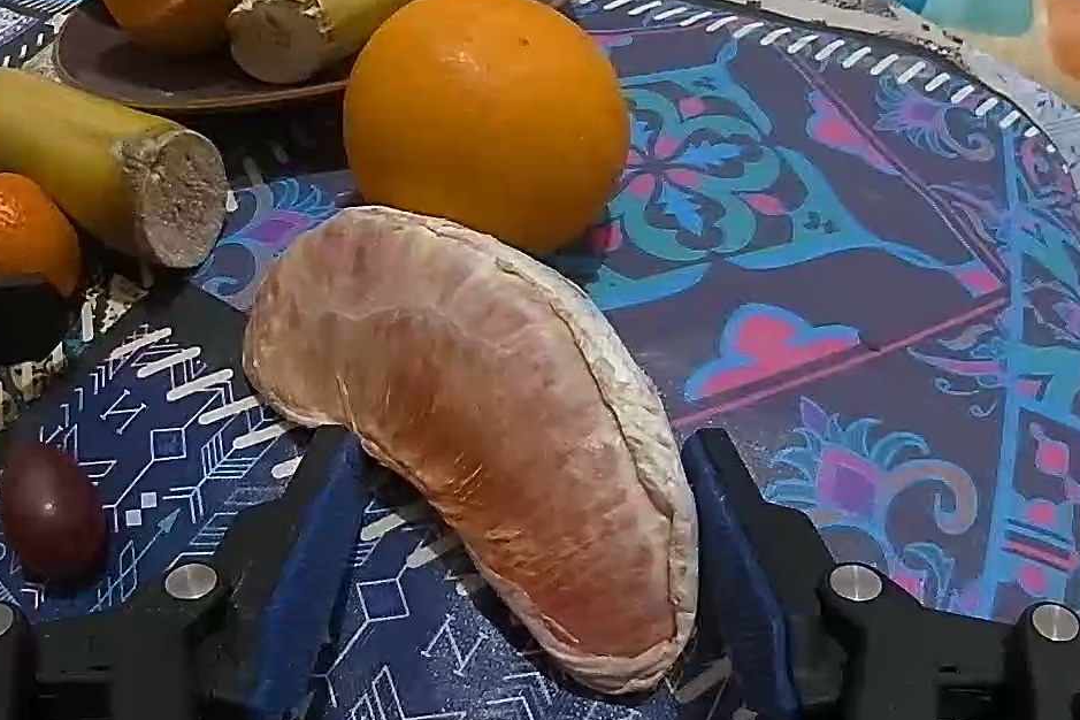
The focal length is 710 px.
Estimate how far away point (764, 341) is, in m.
0.14
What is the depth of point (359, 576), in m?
0.11
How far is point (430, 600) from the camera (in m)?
0.11
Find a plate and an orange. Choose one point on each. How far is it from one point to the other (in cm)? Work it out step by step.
Plate: pixel (99, 59), depth ≈ 20.9 cm
Orange: pixel (482, 105), depth ≈ 13.3 cm
Difference across the image ≈ 14.5 cm
Depth difference = 20.9 - 13.3 = 7.6 cm
Distance = √(difference across the image² + depth difference²) = √(14.5² + 7.6²) = 16.4 cm
